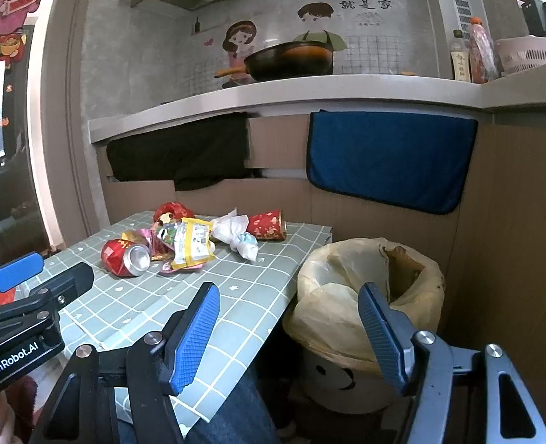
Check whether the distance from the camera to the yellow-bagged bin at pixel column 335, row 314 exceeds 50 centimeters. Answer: no
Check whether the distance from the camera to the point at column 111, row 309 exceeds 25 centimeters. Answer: yes
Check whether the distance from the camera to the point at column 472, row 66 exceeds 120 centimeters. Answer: no
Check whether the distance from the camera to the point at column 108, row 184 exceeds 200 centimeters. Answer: no
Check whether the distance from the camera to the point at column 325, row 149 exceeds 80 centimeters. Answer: no
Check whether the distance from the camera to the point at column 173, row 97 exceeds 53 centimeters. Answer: yes
